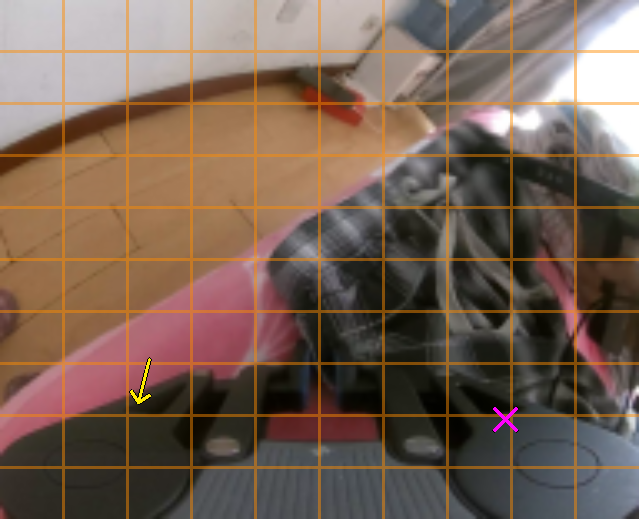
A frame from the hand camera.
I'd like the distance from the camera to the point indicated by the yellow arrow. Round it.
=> 3 in
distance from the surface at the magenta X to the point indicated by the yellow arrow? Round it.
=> 3 in
